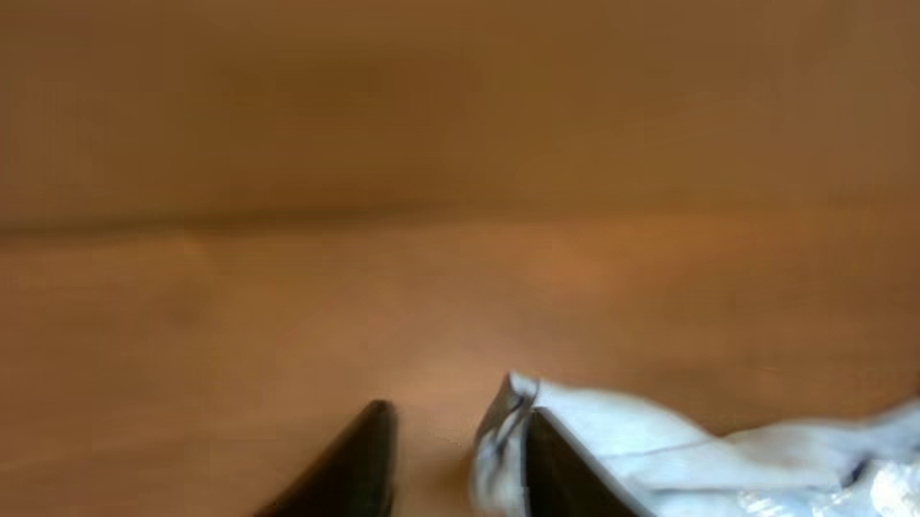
Is the cloth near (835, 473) positioned less than 20 cm from the arm's fingertips? True or false?
Answer:
False.
